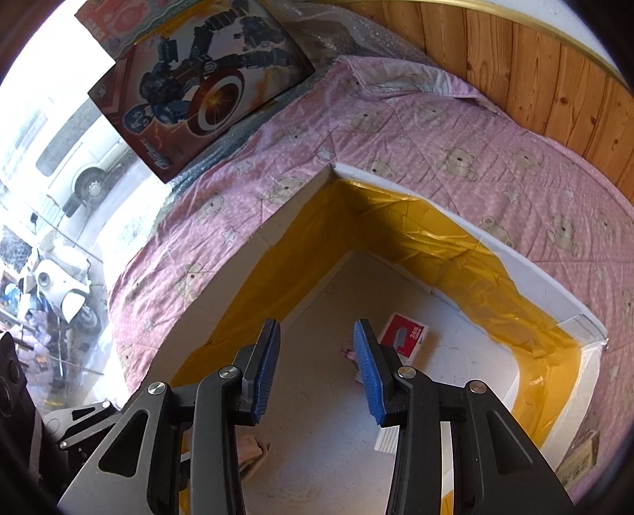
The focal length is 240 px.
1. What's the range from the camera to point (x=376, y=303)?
22 cm
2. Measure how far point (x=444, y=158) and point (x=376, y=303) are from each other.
23 cm
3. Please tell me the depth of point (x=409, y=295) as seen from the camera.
22 cm
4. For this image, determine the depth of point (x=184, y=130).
41 cm
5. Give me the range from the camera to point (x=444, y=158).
29 cm
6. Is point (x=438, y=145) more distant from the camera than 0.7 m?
no
